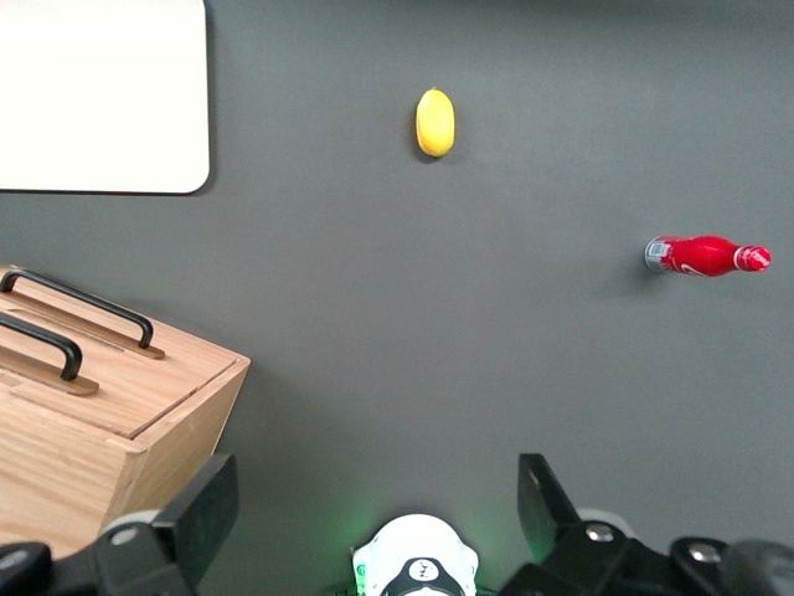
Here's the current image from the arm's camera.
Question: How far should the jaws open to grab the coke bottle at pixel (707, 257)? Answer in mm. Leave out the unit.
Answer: 48

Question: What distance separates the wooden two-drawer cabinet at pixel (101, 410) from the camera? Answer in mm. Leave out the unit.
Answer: 374

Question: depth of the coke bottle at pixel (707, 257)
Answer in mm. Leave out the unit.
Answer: 560

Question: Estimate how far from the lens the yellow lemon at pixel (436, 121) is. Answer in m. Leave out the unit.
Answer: 0.601

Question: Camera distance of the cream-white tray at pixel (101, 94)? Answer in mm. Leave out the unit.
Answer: 607

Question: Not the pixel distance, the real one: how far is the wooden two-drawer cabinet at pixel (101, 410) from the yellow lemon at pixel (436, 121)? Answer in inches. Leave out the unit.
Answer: 18.8

